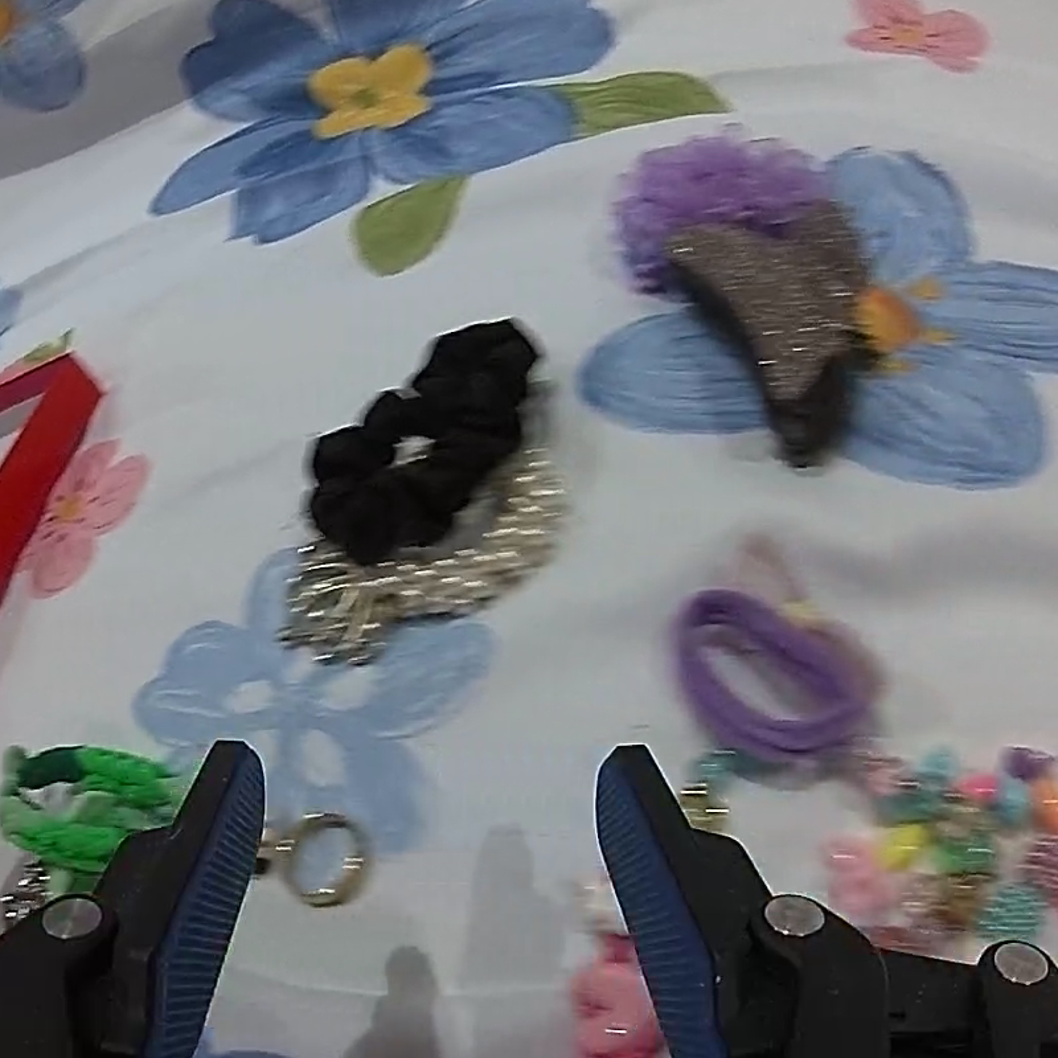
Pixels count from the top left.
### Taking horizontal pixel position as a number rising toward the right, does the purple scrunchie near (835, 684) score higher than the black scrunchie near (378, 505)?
Yes

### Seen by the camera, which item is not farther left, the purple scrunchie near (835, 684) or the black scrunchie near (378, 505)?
The purple scrunchie

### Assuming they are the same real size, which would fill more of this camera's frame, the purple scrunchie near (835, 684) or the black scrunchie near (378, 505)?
The purple scrunchie

